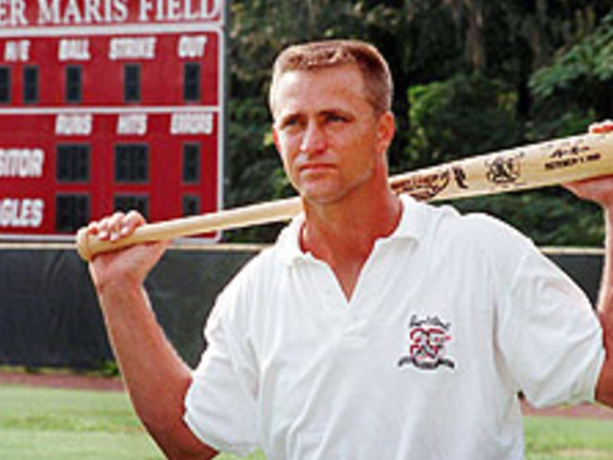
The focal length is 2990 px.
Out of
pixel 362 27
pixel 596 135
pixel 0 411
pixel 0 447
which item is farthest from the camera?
pixel 362 27

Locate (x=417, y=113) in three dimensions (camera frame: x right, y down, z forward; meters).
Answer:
(1.53, -1.61, 41.28)

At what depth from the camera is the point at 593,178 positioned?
5.43m

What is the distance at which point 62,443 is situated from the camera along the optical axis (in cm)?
2103

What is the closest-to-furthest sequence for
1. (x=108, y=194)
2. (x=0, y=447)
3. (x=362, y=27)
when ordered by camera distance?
(x=0, y=447), (x=108, y=194), (x=362, y=27)

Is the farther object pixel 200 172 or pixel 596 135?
pixel 200 172

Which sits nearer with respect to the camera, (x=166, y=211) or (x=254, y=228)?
(x=166, y=211)

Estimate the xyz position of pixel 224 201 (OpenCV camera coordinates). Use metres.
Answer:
(-0.78, -0.27, 28.54)

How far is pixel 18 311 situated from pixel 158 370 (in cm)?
2353

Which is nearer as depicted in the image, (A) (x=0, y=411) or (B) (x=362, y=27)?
(A) (x=0, y=411)

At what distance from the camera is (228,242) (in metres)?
42.5

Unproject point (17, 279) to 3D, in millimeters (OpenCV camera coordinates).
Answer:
(-2852, 489, 29582)

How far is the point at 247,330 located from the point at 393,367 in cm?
52

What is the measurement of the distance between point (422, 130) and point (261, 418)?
3583 cm

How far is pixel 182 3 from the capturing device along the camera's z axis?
2887 centimetres

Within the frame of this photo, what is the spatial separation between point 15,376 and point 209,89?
4.15 meters

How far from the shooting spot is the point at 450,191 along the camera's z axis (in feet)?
20.3

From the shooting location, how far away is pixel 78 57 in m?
29.9

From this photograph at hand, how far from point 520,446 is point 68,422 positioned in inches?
710

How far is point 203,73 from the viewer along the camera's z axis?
28682mm

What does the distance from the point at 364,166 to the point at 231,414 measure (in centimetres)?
67

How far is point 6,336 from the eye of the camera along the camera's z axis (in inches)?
1162

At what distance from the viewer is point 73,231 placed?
2971 cm
